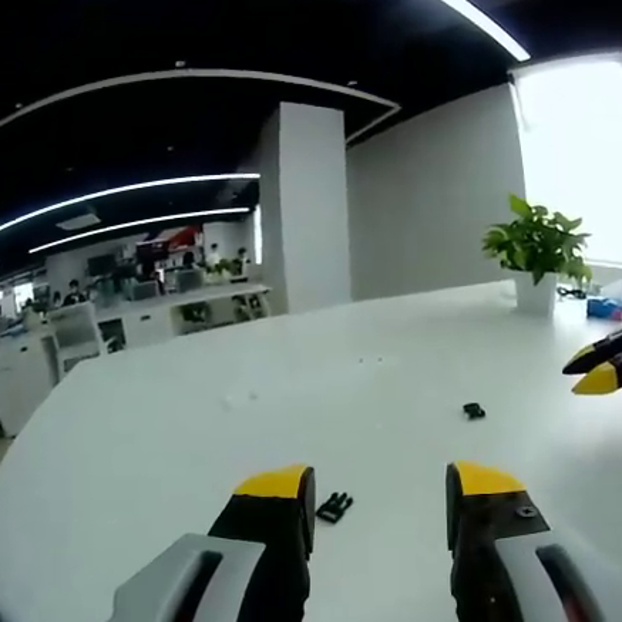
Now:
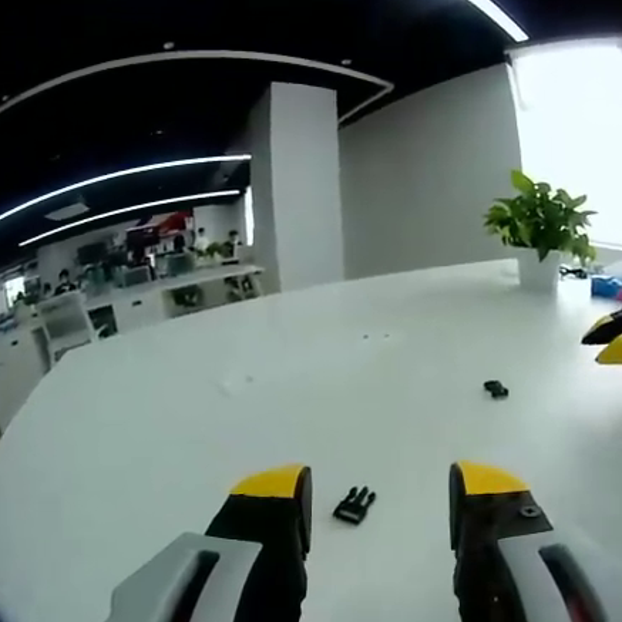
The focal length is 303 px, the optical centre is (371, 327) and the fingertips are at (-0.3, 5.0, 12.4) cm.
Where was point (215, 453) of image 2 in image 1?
[220, 460]
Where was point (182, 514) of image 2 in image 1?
[183, 520]
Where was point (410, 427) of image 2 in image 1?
[398, 444]
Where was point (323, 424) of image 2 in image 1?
[320, 438]
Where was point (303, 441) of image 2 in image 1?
[303, 452]
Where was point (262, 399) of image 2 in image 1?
[264, 415]
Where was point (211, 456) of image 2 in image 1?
[216, 463]
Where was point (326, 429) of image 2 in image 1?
[322, 442]
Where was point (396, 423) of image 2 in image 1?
[386, 439]
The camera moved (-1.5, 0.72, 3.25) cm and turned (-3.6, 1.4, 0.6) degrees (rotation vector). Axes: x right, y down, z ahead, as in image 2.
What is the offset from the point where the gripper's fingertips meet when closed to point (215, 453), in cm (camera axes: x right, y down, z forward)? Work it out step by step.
Same point in image 1: (220, 460)
Lens distortion: too large to triangulate
Estimated depth ≈ 23.2 cm
Right of the camera ≈ -14.2 cm
Down from the camera ≈ 11.4 cm
From the fingertips = (right, down, depth) − fingertips = (-14.2, 11.4, 23.2) − (-0.3, 5.0, 12.4) = (-13.9, 6.4, 10.8) cm
Would closing now pinch that exact spot? no
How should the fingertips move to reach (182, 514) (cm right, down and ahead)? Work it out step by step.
Same point in image 1: (183, 520)
Lens distortion: too large to triangulate
Estimated depth ≈ 15.9 cm
Right of the camera ≈ -14.0 cm
Down from the camera ≈ 13.8 cm
From the fingertips = (right, down, depth) − fingertips = (-14.0, 13.8, 15.9) − (-0.3, 5.0, 12.4) = (-13.7, 8.8, 3.5) cm
Would closing now pinch that exact spot? no
